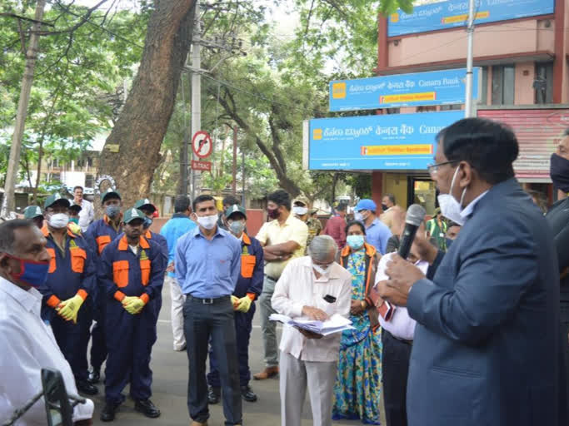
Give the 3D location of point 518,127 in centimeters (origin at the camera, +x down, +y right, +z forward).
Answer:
(-218, 598, 1600)

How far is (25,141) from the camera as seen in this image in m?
25.0

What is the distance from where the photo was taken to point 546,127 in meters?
15.7

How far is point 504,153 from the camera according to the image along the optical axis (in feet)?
7.98

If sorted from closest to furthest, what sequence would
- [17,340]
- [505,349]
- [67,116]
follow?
1. [505,349]
2. [17,340]
3. [67,116]

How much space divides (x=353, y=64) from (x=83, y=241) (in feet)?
57.4

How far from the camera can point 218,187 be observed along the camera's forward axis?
3738 centimetres

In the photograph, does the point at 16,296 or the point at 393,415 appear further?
the point at 393,415

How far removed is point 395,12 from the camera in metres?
5.52

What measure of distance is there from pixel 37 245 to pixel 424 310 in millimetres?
1885

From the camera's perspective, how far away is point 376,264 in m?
6.67

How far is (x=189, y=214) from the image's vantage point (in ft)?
32.1

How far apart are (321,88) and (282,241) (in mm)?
19422

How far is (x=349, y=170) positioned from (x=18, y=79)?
10.9 metres

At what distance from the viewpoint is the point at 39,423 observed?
2845mm

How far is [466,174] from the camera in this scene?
8.07ft

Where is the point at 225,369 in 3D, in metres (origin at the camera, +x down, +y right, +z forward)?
(1.44, -0.55, 5.76)

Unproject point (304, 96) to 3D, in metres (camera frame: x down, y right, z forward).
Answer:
(-5.42, 0.92, 28.91)

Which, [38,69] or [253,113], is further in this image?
[253,113]

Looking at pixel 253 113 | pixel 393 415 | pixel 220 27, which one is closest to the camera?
pixel 393 415

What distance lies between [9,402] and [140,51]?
13.1 m

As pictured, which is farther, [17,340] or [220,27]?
[220,27]

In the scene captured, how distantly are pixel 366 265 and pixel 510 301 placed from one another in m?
4.15
